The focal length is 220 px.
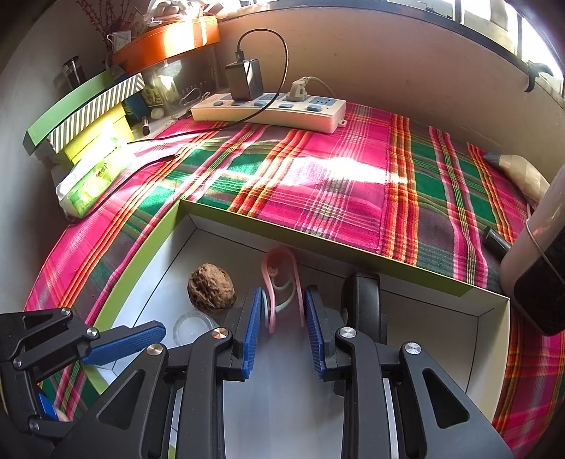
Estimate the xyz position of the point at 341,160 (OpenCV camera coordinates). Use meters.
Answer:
(0.063, -0.080, 0.211)

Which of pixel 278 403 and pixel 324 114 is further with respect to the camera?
pixel 324 114

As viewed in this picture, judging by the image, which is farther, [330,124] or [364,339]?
[330,124]

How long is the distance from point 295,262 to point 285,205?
0.068m

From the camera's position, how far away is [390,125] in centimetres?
26.1

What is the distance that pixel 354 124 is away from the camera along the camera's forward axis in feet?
0.870

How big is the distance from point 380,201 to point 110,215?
0.298 m

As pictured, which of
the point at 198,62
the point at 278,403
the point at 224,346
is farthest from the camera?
the point at 198,62

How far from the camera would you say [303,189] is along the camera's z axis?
189mm

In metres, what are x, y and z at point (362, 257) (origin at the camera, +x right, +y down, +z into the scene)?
(0.043, 0.011, 0.110)

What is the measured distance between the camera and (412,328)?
10.9 centimetres

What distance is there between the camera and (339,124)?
25.6 centimetres

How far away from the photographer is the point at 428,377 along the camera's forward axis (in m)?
0.049

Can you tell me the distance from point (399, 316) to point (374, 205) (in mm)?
95

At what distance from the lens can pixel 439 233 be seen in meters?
0.147

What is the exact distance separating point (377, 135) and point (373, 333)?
250 mm

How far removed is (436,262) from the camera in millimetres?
134

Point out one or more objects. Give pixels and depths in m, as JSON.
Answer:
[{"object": "pink clip", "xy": [283, 282], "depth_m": 0.124}, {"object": "walnut", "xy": [211, 291], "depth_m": 0.112}]
